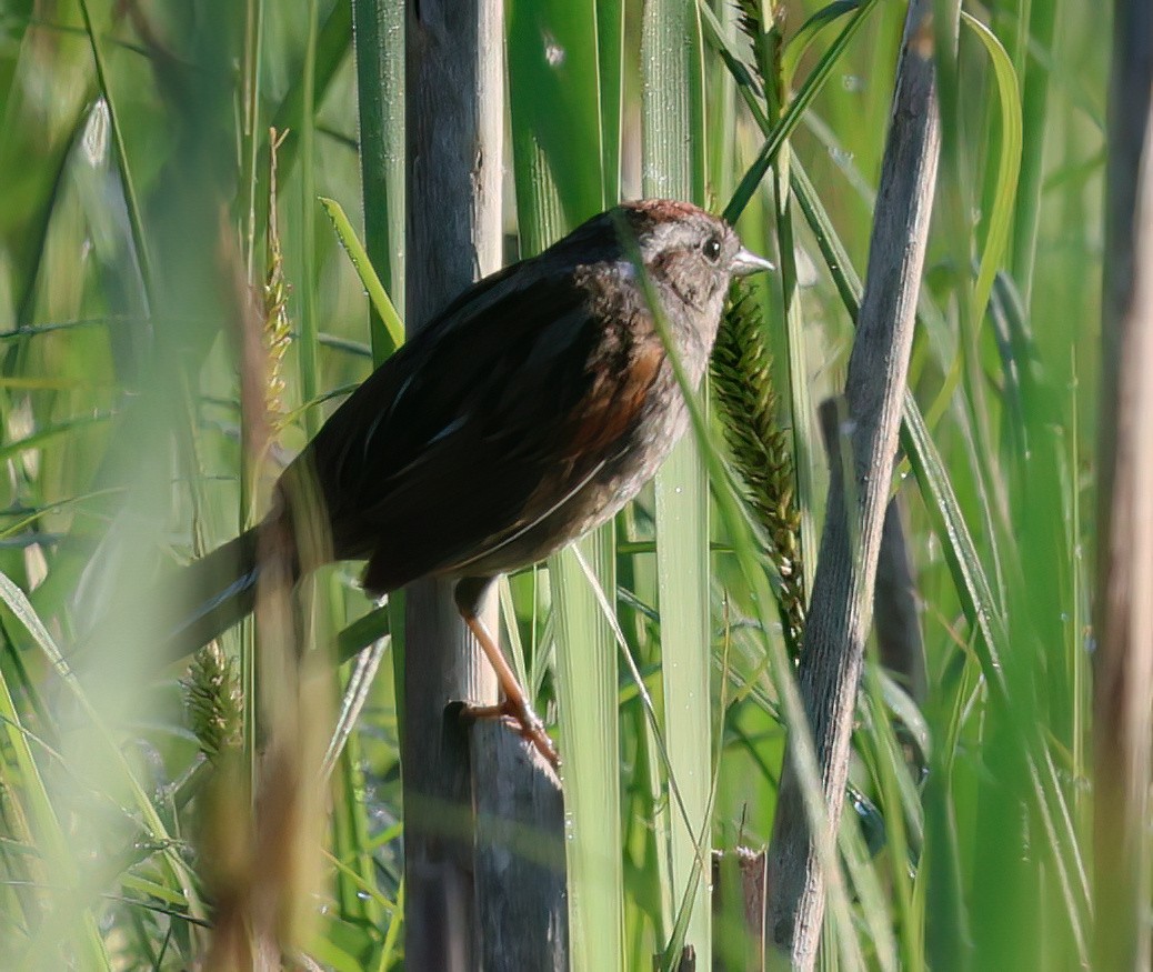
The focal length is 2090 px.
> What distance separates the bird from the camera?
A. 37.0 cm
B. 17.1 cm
A. 37.0 cm
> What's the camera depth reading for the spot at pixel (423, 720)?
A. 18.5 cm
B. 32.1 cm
B. 32.1 cm
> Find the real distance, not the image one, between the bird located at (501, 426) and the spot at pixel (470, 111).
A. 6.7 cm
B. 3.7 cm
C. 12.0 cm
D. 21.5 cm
A. 6.7 cm
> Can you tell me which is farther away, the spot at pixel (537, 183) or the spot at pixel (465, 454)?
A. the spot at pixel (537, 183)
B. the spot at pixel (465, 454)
B. the spot at pixel (465, 454)
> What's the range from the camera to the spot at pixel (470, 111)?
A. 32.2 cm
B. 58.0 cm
A. 32.2 cm
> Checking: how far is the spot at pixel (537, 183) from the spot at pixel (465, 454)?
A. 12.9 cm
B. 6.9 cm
B. 6.9 cm
